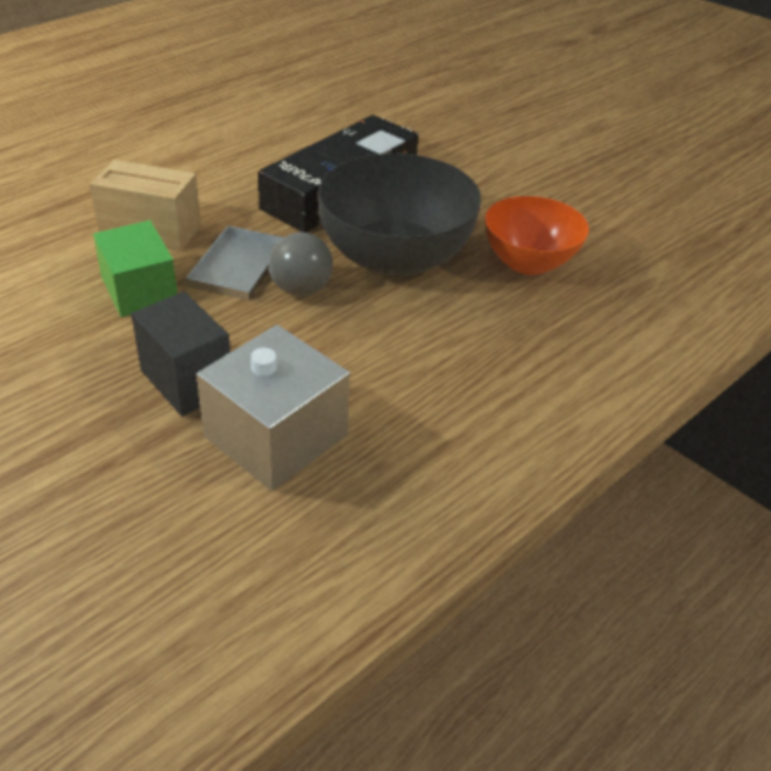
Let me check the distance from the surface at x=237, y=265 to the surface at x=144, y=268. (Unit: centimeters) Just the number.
10.6
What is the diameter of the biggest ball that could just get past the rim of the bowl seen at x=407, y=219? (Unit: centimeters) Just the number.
14.5
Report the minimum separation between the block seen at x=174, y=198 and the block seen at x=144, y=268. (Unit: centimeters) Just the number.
2.3
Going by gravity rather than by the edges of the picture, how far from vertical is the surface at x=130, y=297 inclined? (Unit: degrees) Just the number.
0
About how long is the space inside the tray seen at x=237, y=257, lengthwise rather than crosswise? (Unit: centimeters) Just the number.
8.9
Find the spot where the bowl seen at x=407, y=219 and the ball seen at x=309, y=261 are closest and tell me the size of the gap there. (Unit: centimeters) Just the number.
1.0
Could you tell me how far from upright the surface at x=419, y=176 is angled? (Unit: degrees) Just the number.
11
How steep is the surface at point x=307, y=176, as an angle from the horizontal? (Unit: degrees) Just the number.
0
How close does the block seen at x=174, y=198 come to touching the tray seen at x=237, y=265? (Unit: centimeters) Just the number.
3.0
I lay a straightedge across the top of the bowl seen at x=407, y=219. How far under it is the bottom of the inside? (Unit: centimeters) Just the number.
5.9
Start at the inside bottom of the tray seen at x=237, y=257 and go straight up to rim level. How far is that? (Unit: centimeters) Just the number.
0.8
